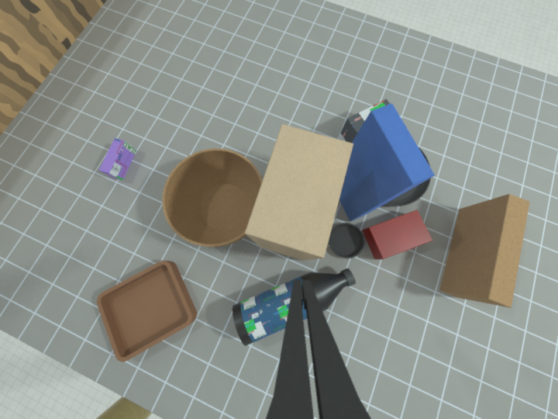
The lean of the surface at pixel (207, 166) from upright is 20°.
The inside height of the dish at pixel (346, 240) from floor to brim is 10 millimeters.
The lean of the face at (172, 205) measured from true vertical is 8°.
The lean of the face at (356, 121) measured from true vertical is 90°.
